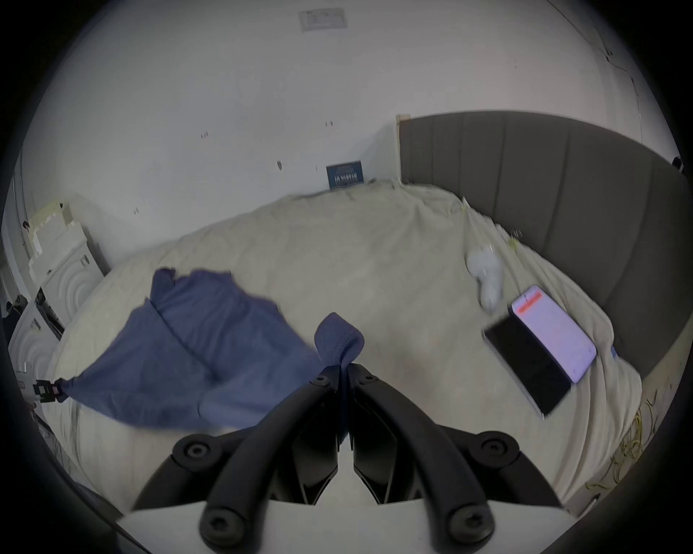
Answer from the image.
Ranking the point at (x=378, y=333) and the point at (x=373, y=246) by depth, the farther comes out as the point at (x=373, y=246).
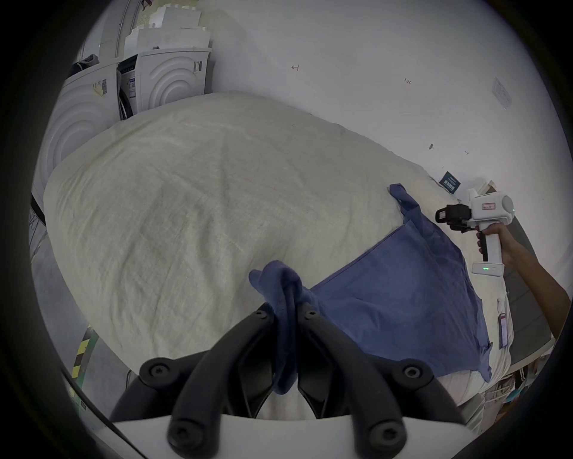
Ranking the point at (x=227, y=296) and the point at (x=267, y=171) by depth, the farther comes out as the point at (x=267, y=171).
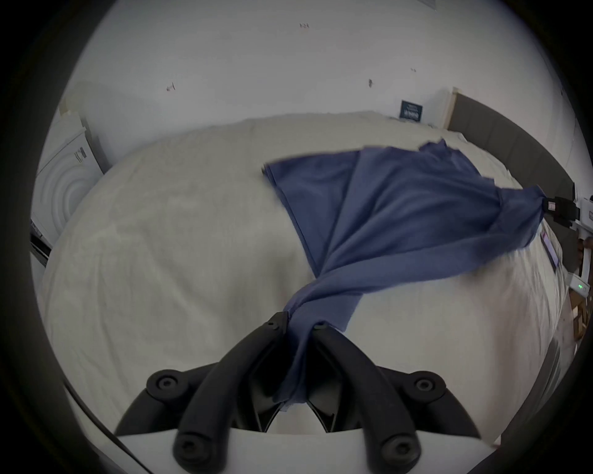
Ranking the point at (x=230, y=209) and the point at (x=158, y=306) by depth, the farther comes out as the point at (x=230, y=209).
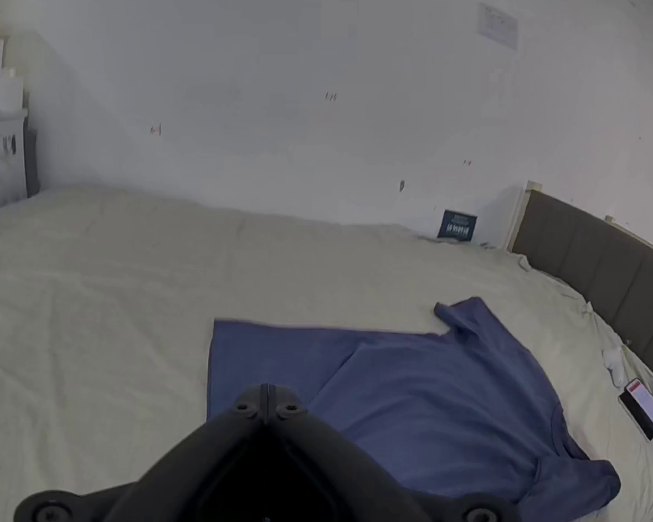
Ranking the point at (x=246, y=79) and the point at (x=397, y=227) by depth, the farther comes out as the point at (x=397, y=227).
